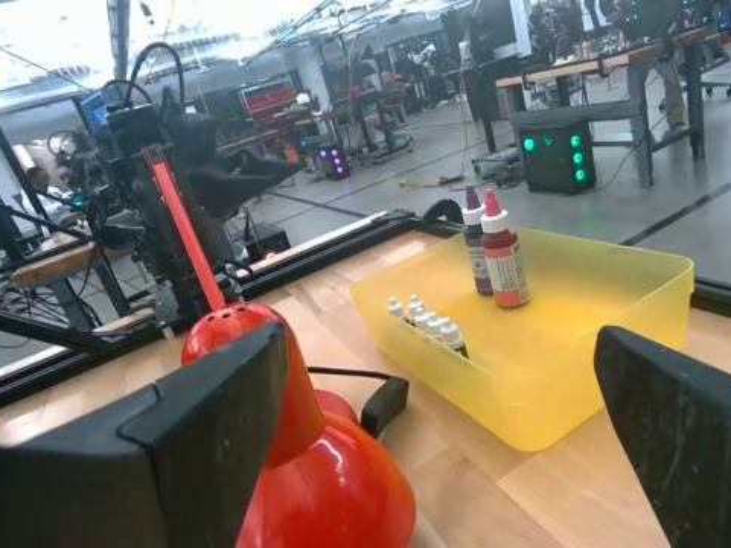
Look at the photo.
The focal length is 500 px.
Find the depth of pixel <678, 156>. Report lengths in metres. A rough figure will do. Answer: 3.3
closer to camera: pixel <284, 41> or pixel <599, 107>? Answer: pixel <599, 107>
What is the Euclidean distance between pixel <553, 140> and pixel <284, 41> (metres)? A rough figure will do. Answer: 2.5
